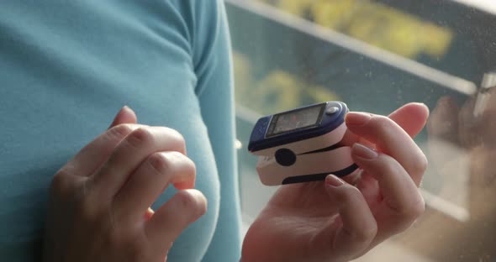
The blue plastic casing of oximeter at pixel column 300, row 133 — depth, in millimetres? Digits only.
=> 423
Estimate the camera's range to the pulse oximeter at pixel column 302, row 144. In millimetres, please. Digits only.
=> 424
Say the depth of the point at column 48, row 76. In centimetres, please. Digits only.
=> 44.3
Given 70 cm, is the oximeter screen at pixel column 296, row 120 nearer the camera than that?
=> Yes
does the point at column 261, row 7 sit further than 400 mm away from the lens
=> Yes
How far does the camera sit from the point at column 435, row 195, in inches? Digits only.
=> 19.9
